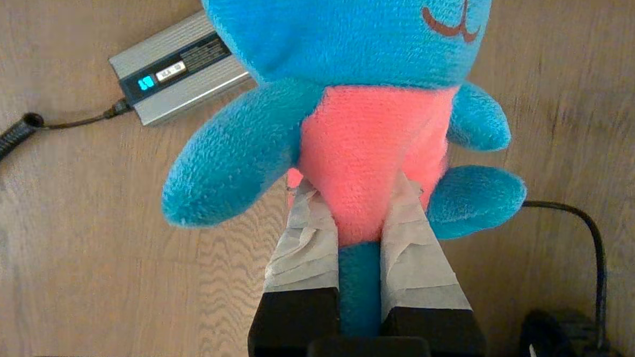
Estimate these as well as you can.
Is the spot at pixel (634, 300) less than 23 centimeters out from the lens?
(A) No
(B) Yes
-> (A)
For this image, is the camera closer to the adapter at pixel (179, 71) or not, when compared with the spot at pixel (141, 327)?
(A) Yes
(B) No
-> (A)
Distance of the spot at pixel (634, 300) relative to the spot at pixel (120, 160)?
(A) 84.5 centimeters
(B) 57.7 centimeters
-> (A)
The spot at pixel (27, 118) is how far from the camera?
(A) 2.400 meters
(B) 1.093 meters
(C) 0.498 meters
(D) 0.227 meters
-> (C)
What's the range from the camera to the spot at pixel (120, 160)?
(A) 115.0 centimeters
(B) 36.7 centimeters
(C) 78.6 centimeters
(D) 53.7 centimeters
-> (D)
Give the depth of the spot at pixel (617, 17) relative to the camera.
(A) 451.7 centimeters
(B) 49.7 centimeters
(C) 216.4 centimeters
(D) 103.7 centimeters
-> (B)
